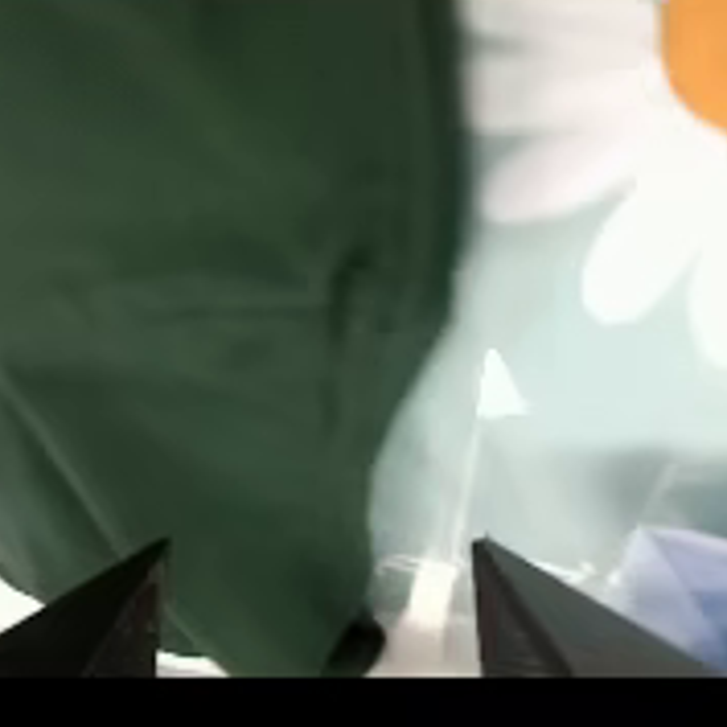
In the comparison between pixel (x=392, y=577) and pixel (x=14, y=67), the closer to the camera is pixel (x=14, y=67).
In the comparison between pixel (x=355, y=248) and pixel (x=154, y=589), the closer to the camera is pixel (x=154, y=589).
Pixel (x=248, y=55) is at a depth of 18.7 cm.
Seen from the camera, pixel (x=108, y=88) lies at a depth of 20.8 cm.
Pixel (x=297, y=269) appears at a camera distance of 21.4 cm.
